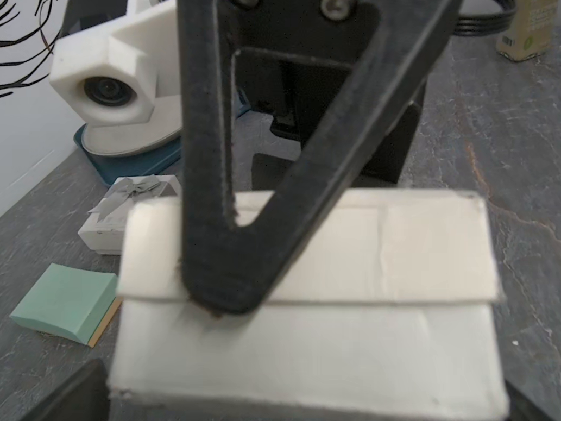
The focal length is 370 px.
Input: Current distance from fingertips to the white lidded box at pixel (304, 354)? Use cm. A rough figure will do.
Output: 3 cm
